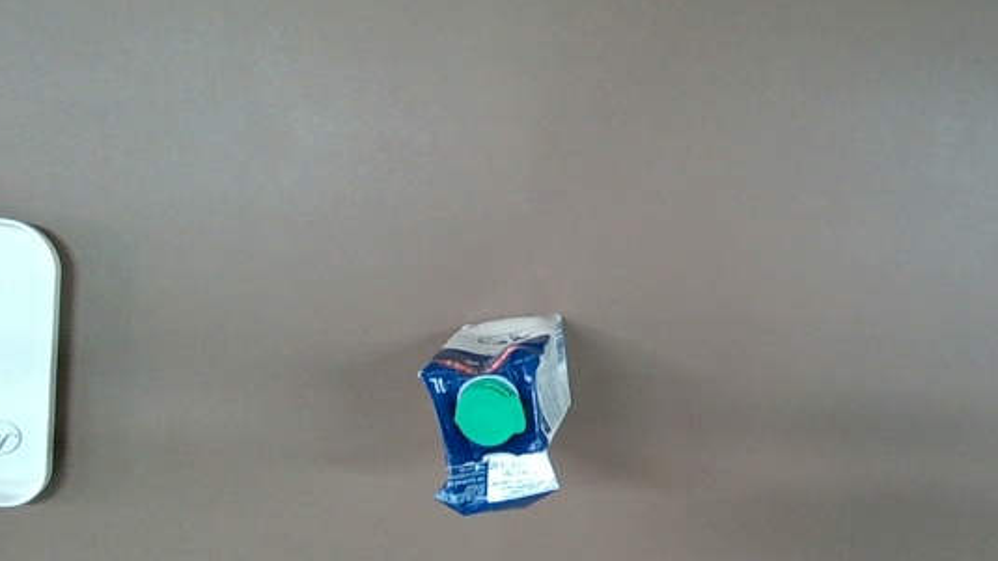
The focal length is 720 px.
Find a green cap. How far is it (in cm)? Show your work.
Position in the image: (489, 414)
Endpoints: (472, 379), (504, 442)
Size in pixels = sqrt((504 - 472)**2 + (442 - 379)**2) = 71 px
Physical size ~ 3.4 cm
Distance = focal length * physical size / size in pixels = 720 * 3.4 / 71 = 34.5 cm
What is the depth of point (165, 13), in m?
0.512
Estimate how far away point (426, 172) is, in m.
0.528
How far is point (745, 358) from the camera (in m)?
0.546
